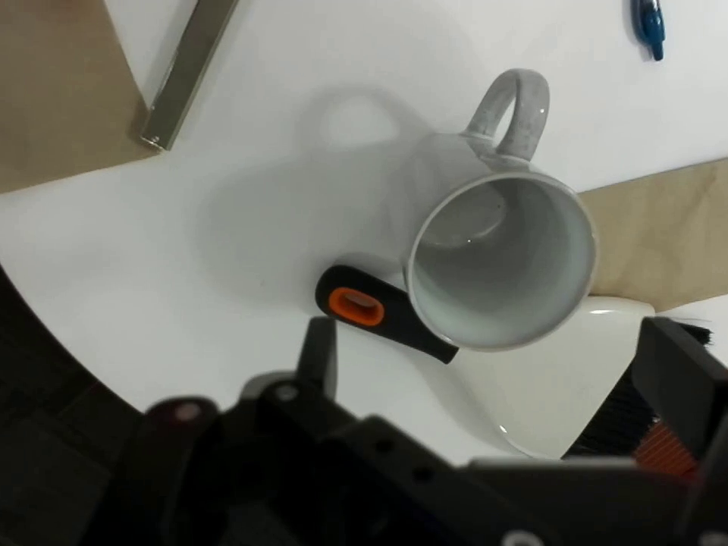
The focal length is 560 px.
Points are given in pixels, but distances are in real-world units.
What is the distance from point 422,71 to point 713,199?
22.2 cm

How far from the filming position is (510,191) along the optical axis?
354 mm

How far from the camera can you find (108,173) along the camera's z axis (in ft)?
1.127

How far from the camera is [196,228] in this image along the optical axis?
0.362m

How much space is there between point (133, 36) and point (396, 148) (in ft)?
0.530

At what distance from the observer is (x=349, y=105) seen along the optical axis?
33.7 cm

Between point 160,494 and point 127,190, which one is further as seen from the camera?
point 127,190

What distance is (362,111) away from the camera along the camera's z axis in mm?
339

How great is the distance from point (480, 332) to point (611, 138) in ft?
0.569

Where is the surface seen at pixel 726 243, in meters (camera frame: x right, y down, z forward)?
(0.260, -0.021, 0.392)

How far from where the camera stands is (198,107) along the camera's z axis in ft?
1.088

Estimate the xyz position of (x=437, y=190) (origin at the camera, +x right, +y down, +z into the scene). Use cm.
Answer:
(3.4, -3.8, 25.8)

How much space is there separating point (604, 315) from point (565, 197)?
6.75 inches

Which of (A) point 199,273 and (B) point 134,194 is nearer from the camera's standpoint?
(B) point 134,194

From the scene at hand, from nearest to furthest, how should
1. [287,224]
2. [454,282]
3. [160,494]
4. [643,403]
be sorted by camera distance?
[160,494]
[454,282]
[287,224]
[643,403]

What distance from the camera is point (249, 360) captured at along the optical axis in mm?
406

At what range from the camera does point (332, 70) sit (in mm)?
328

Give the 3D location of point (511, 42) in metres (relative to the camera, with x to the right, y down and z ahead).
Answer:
(0.087, -0.137, 0.328)

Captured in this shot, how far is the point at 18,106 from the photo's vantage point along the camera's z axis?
32.3cm

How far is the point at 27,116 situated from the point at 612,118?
0.352 metres

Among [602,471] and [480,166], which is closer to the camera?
[602,471]

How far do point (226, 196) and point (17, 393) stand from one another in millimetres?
1151

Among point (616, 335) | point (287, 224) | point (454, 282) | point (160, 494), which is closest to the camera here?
point (160, 494)
